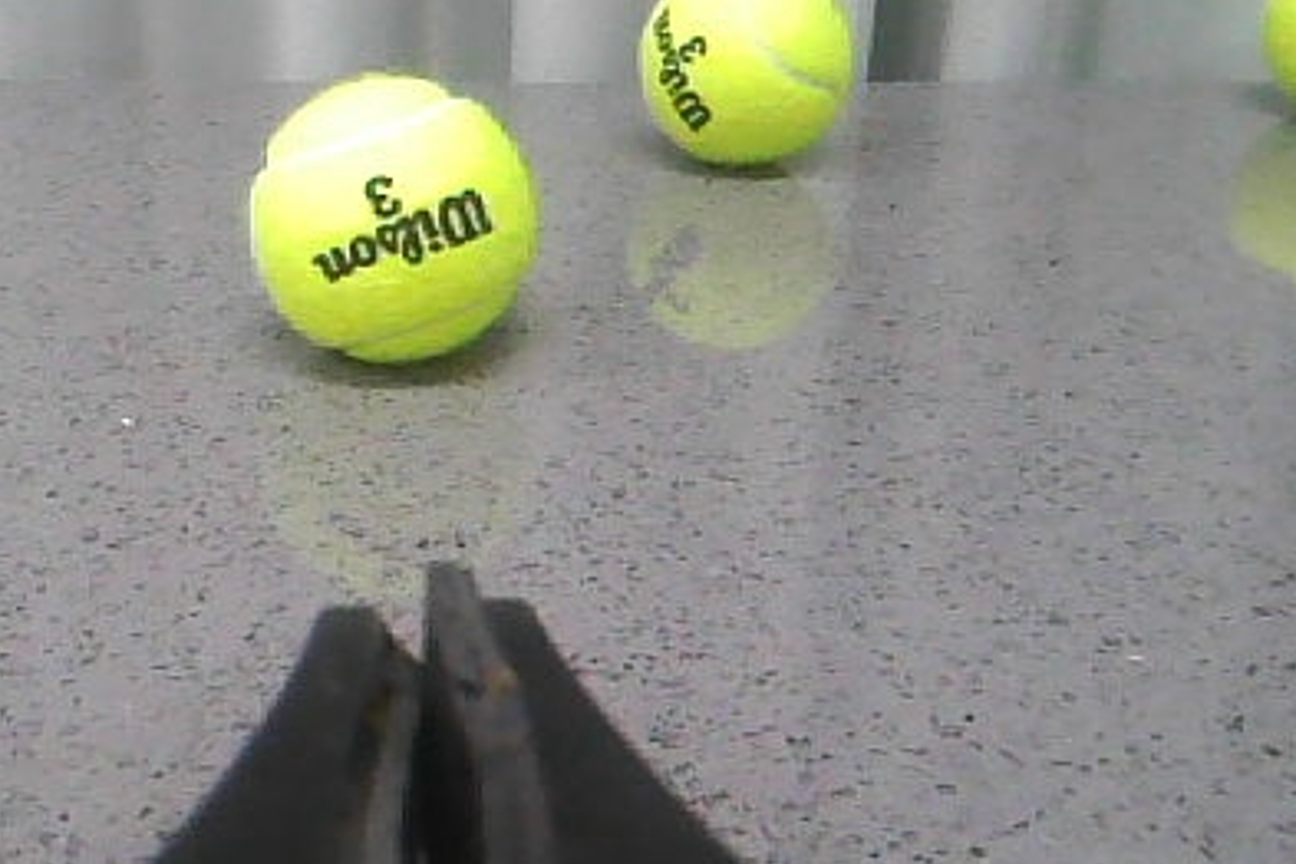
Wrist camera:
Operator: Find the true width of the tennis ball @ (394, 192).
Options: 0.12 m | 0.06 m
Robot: 0.06 m
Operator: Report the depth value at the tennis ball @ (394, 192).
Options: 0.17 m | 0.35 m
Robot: 0.35 m
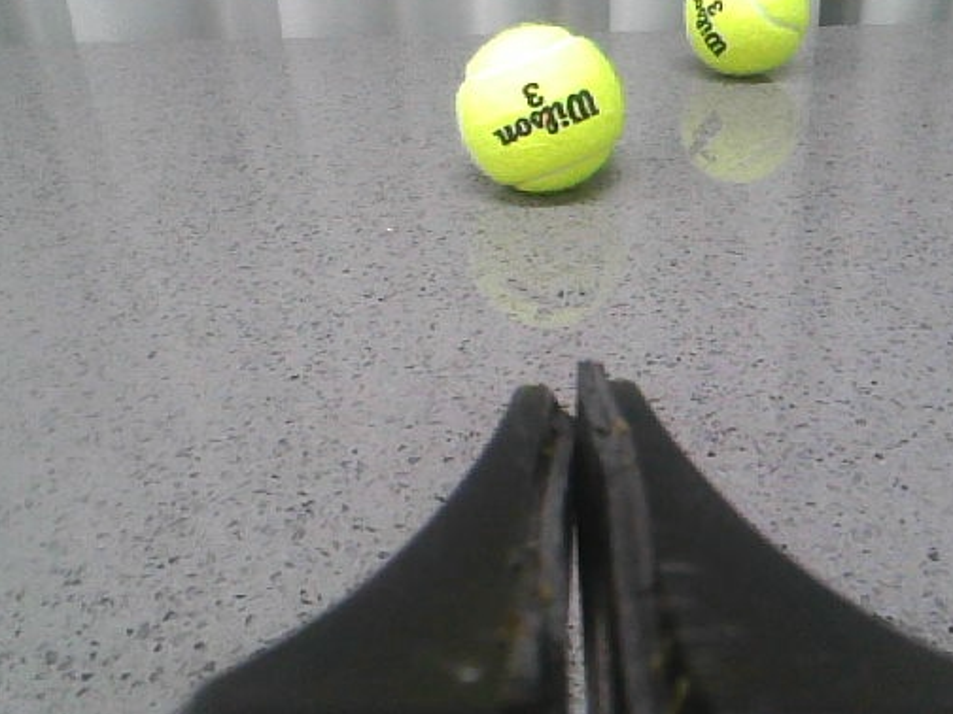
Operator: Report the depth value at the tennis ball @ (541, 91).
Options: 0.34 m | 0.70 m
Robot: 0.34 m
